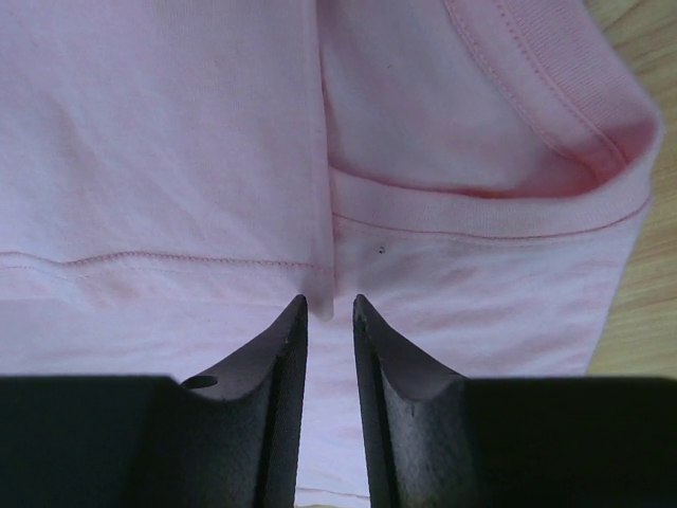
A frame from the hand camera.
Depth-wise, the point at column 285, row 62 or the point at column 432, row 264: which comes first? The point at column 285, row 62.
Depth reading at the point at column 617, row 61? 95 mm.
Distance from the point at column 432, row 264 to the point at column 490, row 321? 38 mm.
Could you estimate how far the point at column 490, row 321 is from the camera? 155 mm.
